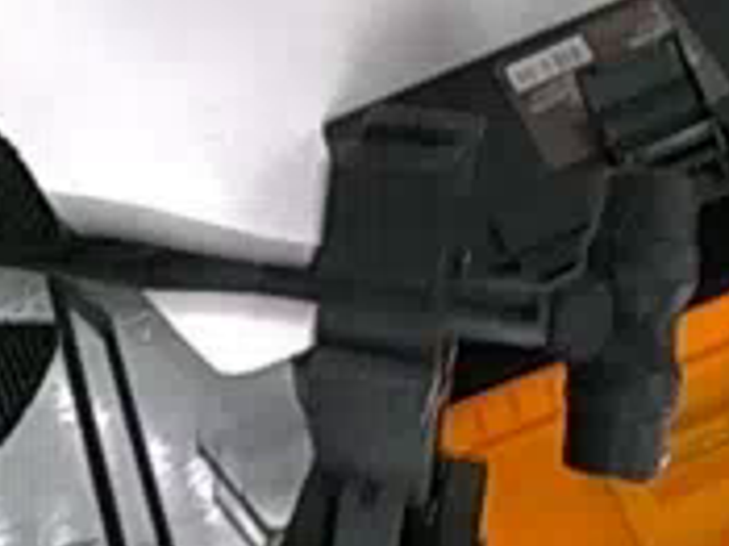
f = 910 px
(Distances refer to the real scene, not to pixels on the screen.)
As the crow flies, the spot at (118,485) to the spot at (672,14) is 319.5 centimeters.
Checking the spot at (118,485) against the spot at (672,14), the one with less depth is the spot at (672,14).
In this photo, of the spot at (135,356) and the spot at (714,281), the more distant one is the spot at (135,356).
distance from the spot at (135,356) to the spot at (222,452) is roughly 111.8 centimeters
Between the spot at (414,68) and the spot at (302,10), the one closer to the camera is the spot at (302,10).
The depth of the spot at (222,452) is 351.0 centimeters.
